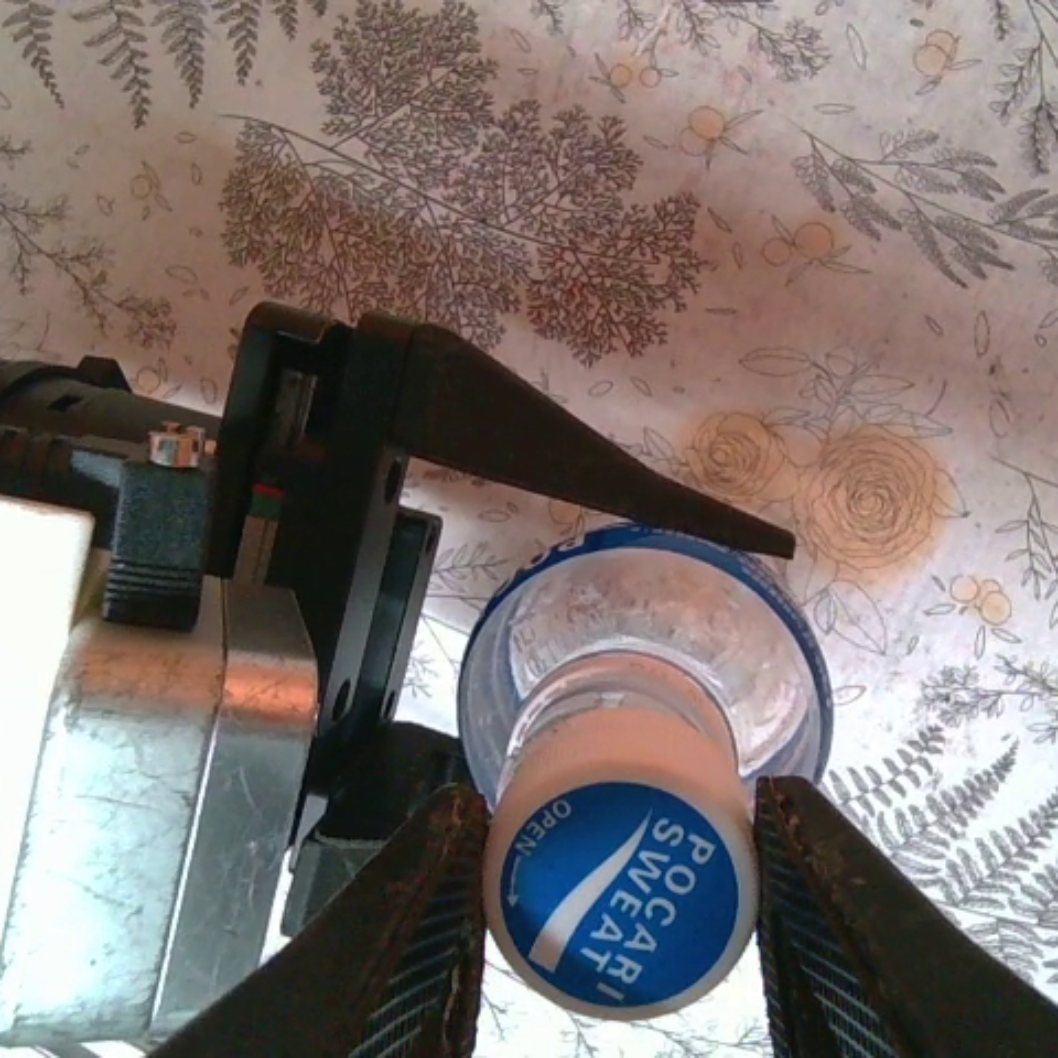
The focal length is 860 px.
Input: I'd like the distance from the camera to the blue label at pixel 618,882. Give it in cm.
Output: about 8.9 cm
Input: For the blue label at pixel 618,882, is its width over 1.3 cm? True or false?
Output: true
